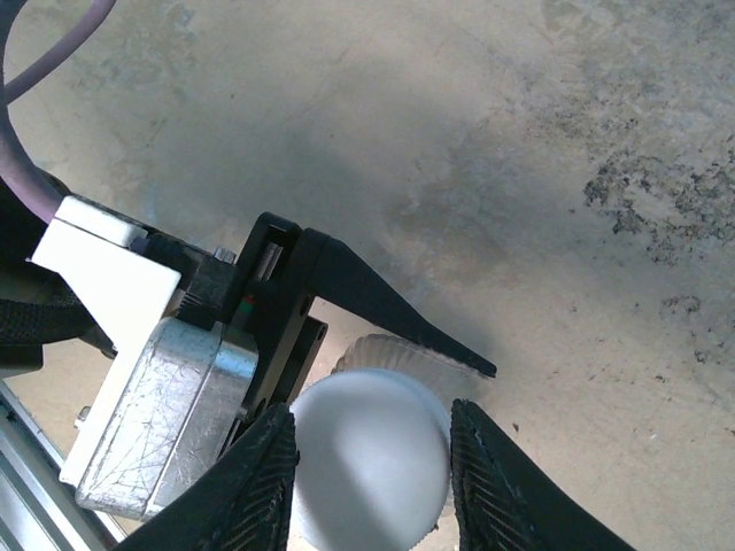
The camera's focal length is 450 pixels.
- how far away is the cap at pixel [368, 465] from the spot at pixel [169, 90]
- 38.2 centimetres
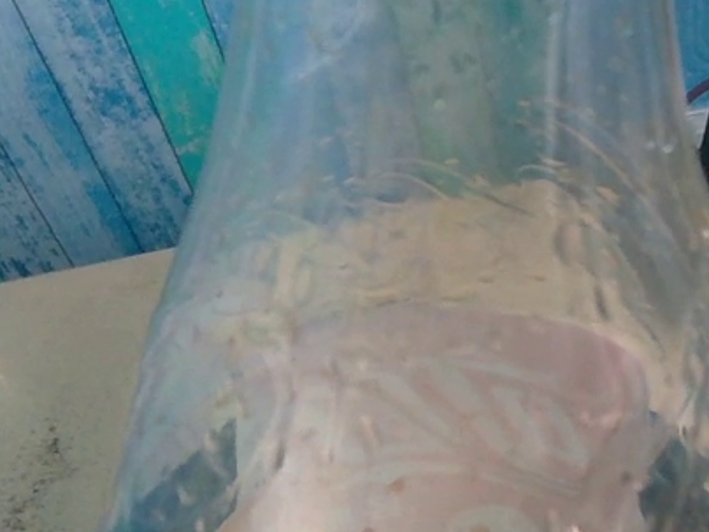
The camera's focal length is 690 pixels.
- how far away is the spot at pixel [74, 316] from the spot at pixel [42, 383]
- 8.5 centimetres
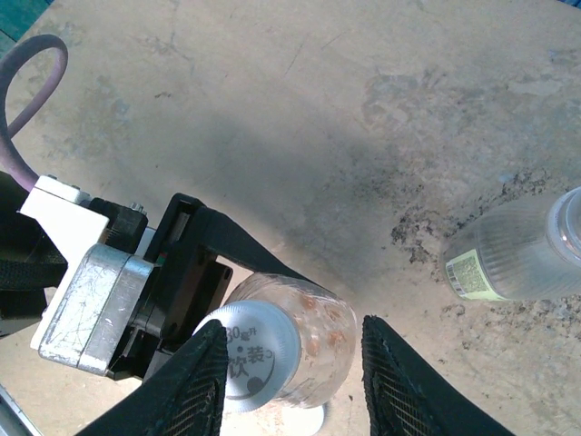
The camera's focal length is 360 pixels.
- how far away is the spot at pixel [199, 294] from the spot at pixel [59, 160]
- 36.6 centimetres
